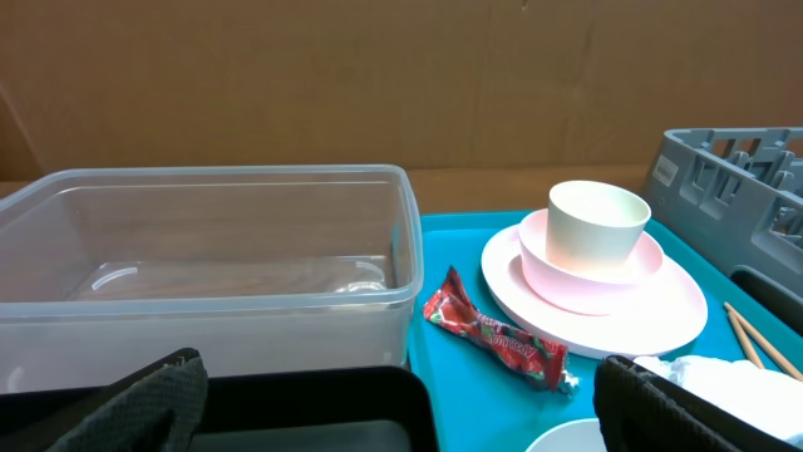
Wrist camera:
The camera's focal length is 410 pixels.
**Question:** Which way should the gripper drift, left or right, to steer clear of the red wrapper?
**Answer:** left

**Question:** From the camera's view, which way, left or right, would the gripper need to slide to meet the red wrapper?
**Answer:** right

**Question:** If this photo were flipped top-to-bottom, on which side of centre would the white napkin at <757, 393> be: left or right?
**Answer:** right

